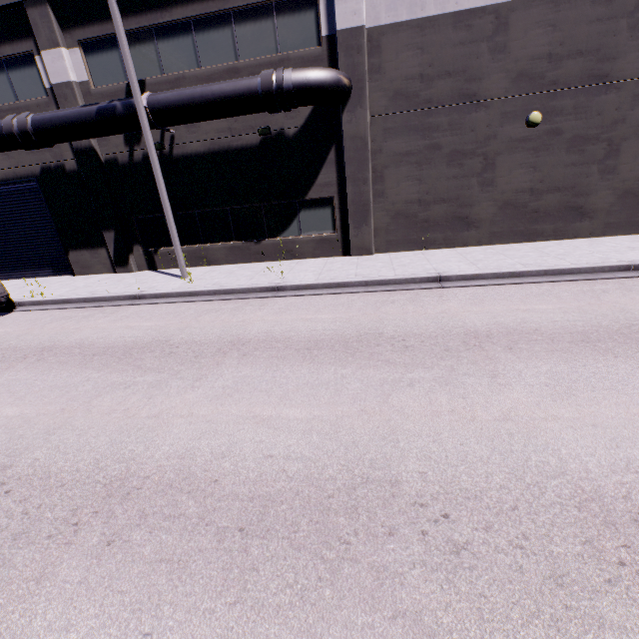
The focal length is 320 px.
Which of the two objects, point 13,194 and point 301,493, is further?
point 13,194

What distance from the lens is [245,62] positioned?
1138 cm

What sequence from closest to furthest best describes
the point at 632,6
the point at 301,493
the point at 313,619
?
1. the point at 313,619
2. the point at 301,493
3. the point at 632,6

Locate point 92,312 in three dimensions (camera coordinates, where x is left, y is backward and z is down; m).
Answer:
(7.50, -10.55, -0.25)

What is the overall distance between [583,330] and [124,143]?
16.4 m

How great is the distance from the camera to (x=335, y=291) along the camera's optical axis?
32.0ft

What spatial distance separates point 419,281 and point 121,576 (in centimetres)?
895

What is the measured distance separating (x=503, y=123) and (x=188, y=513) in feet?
46.0

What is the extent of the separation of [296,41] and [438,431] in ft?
43.6

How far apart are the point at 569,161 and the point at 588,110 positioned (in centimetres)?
152

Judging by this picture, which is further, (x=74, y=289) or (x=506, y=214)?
(x=74, y=289)

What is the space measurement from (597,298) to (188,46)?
15.2 meters

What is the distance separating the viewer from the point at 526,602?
2.36 meters

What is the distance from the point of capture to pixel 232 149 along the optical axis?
41.1ft

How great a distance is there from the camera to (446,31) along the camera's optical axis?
10.3 metres

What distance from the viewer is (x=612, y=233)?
39.0 feet

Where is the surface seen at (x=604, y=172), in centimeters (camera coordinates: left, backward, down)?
(-999, -1120, -516)

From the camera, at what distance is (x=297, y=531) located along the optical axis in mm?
3027

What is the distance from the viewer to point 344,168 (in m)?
12.1

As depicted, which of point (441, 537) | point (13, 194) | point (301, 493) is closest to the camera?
point (441, 537)

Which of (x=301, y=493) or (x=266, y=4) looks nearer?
(x=301, y=493)

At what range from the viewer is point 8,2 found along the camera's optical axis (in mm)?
11398

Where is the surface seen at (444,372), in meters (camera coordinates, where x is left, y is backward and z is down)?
(-2.05, -5.22, 0.87)
